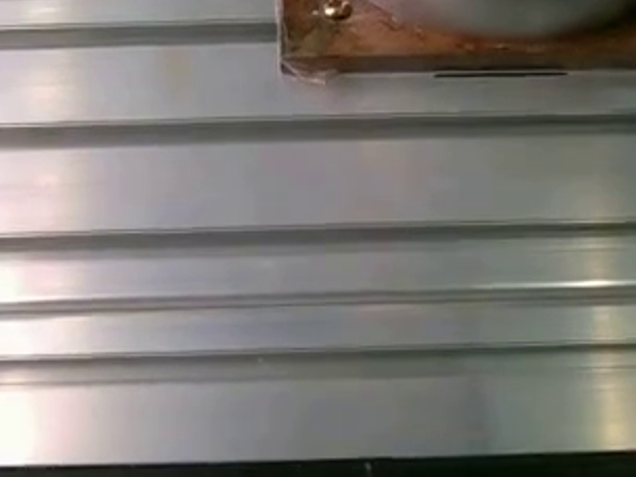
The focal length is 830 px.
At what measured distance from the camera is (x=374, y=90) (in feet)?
0.923

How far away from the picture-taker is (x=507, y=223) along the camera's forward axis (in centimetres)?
26.7

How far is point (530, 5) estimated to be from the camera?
0.888 ft

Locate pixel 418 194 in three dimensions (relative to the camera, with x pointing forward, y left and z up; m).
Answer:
(0.269, -0.033, 0.014)

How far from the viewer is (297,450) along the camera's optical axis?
254 mm

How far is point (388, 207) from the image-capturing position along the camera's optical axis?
0.268 m

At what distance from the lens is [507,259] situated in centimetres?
26.9

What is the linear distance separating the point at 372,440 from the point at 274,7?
155 mm

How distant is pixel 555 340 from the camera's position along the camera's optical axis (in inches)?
10.42

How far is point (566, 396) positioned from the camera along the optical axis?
26.0cm

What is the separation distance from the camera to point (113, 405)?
10.22 inches

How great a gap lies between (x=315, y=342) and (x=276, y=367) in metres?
0.015

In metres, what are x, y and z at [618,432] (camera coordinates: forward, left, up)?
(0.255, -0.095, -0.061)

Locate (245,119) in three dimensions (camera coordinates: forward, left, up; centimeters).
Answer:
(27.8, 2.4, 3.9)

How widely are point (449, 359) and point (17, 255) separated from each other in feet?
0.475

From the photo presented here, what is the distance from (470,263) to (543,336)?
33 millimetres

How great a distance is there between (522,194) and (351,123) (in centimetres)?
6.1

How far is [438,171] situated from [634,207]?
0.212ft
